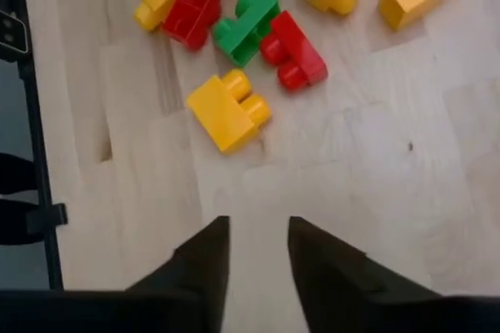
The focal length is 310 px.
Should the gripper head right in the camera's view if it wants to get sideways closer to the smaller yellow block @ 398,19? Answer: yes
Suppose I flip the picture like a mirror. Where does the long green block @ 239,33 land relative to the smaller yellow block @ 398,19: right or left? Answer: right
